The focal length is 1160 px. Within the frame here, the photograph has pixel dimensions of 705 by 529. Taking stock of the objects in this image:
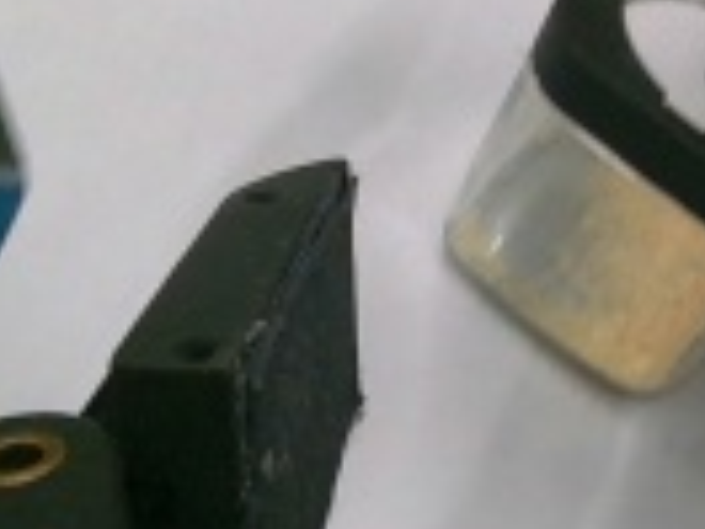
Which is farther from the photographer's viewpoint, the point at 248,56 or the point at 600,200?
the point at 248,56

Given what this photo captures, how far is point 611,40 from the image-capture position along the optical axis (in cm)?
23.0

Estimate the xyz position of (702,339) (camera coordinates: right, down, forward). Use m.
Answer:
(0.083, 0.018, 0.267)

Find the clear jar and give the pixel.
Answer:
(670, 195)

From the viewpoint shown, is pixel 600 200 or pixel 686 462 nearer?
pixel 600 200

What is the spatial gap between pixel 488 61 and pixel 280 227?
0.252m

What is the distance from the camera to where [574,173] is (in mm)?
247

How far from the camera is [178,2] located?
31.9 cm

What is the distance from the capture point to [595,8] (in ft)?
0.769

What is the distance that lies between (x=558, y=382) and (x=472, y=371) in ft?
0.073

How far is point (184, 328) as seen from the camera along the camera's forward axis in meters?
0.080

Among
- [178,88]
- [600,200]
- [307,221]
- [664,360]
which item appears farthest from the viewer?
[178,88]

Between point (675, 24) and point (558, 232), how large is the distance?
0.054 metres

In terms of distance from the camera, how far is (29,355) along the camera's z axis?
25.5 cm

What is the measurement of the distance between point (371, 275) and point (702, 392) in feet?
0.294

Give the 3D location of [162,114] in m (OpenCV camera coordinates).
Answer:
(-0.045, -0.037, 0.297)

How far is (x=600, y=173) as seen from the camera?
24.2 cm

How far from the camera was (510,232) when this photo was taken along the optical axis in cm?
27.8
